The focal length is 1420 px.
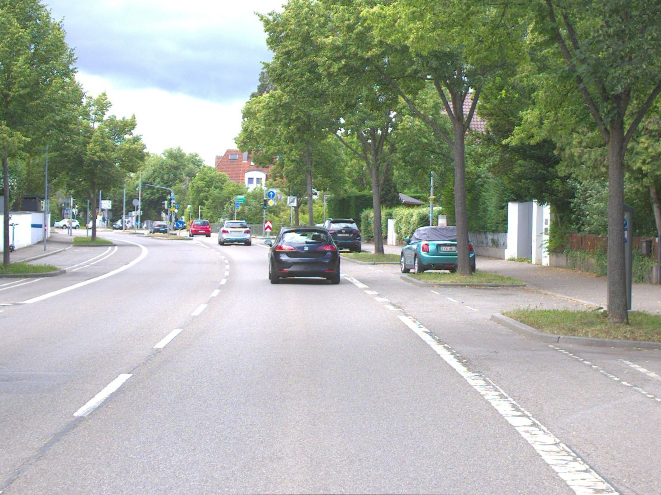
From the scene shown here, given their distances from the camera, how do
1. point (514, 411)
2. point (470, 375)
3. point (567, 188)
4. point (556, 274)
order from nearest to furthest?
point (514, 411), point (470, 375), point (556, 274), point (567, 188)

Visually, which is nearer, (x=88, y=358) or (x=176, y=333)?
(x=88, y=358)

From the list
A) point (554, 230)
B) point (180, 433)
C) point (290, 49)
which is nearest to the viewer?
point (180, 433)

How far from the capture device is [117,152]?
79.2 m

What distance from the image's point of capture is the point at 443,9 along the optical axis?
763 inches

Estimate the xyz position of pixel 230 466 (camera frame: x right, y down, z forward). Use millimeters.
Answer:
(-626, 1366, 8895)

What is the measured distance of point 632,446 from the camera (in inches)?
390

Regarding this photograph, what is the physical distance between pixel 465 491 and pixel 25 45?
108 feet

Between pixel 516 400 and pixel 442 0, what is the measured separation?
26.6 feet

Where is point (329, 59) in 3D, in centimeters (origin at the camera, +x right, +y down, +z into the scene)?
(-3, -459, 3468)

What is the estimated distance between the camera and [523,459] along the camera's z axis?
9227 millimetres

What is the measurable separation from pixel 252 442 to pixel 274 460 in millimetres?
680

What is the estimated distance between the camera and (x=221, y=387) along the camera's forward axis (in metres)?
13.1

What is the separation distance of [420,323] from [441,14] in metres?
4.76

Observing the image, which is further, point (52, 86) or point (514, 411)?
point (52, 86)

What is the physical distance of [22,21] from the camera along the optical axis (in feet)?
129

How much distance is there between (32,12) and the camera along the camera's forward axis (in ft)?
130

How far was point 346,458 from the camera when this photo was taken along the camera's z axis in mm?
9234

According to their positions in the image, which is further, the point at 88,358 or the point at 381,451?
the point at 88,358

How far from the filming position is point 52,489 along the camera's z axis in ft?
26.7

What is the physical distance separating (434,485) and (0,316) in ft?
51.4

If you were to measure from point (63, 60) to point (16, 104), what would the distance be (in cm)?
181

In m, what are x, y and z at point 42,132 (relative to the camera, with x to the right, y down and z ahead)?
(-8.01, -3.18, 39.36)
